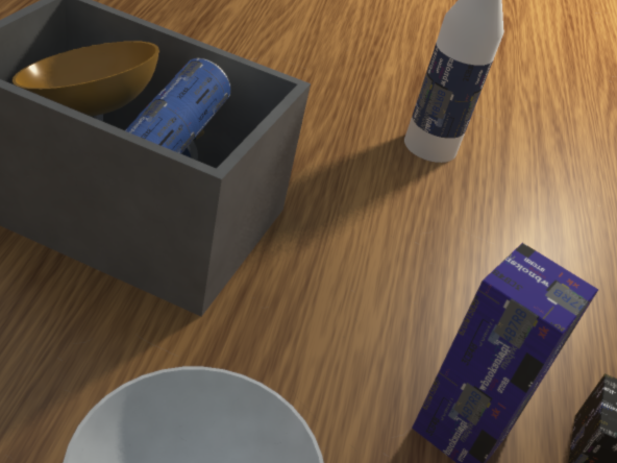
Operator: What's the camera depth reading for the box at x=501, y=355, in millimetres? No need to be exact. Leave out the unit.
Robot: 580
Operator: Find the distance between the can at x=183, y=105 and the camera. Report lengths in millimetres. No need to be exact. Leave out the unit.
Robot: 709
Operator: Depth estimate for the bowl at x=90, y=70, please. Report lengths in millimetres. No need to be exact. Leave out the unit.
Robot: 806
Operator: Estimate the camera's range to the point at x=113, y=115. Report lengths in millimetres. No need to be exact. Leave out the unit.
Robot: 892
Operator: What's the z-distance of the point at x=297, y=447 from the camera, in millimetres? No need to be exact. Leave out the unit.
Robot: 596
